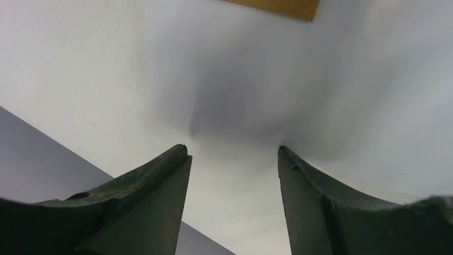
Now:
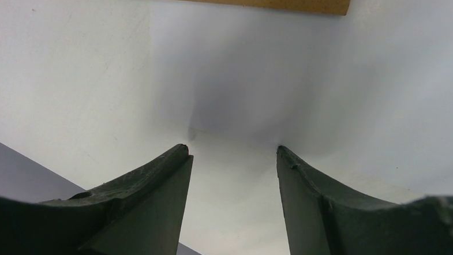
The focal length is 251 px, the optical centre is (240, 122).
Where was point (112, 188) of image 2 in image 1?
on the gripper
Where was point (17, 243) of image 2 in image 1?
on the gripper
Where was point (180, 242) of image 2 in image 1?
[188, 223]
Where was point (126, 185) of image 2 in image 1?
on the gripper
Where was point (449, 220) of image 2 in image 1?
on the gripper
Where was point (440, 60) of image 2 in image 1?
out of view
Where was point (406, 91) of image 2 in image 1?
out of view
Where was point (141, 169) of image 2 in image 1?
on the gripper
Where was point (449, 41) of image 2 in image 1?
out of view
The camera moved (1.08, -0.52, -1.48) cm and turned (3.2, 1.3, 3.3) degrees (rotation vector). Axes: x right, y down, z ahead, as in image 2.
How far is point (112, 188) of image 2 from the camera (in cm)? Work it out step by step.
In image 1: it moves with the camera, so can't triangulate
Estimated depth ≈ 8.1 cm
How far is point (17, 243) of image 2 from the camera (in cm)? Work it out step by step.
In image 1: it moves with the camera, so can't triangulate
Estimated depth ≈ 4.0 cm
